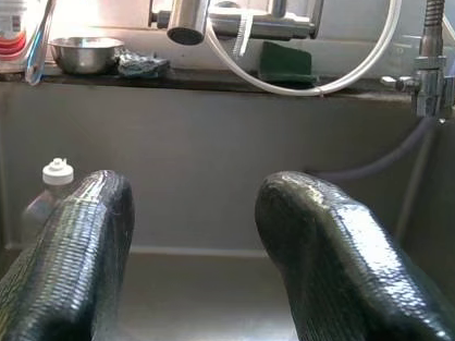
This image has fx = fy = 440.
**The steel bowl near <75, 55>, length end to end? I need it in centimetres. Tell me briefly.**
The overall length of the steel bowl near <75, 55> works out to 7.2 centimetres.

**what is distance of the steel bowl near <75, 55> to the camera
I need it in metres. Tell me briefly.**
The z-distance from the camera to the steel bowl near <75, 55> is 0.479 metres.

